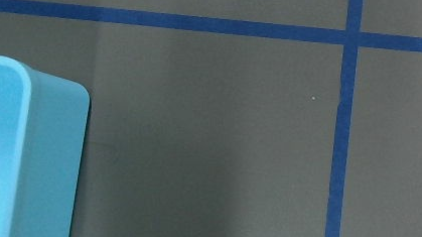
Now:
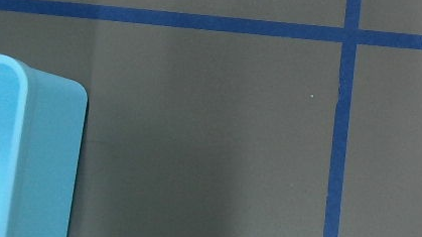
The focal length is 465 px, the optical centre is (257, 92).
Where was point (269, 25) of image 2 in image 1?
[271, 27]
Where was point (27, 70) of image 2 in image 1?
[30, 71]
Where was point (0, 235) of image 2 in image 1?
[3, 236]
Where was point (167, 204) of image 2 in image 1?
[169, 205]
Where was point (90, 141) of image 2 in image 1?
[92, 143]
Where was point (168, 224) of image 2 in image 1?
[170, 225]
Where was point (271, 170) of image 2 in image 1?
[272, 172]
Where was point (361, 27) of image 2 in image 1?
[362, 30]
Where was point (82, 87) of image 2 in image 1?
[84, 88]
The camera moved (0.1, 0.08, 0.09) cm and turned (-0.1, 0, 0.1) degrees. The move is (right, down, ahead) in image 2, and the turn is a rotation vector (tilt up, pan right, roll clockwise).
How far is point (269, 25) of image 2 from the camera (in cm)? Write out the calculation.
Same point in image 1: (271, 27)
Lens distortion: small
With the camera's turn undone = (271, 27) rotated by (0.1, 0, -0.1) degrees = (271, 26)
Parallax in x = 271 - 269 = 2 px, too small to triangulate
Estimated depth ~ 32.4 cm
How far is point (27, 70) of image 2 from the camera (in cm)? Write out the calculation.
Same point in image 1: (30, 71)
Lens distortion: small
With the camera's turn undone = (30, 71) rotated by (0.1, 0, -0.1) degrees = (30, 71)
Parallax in x = 30 - 27 = 3 px, too small to triangulate
Estimated depth ~ 22.7 cm
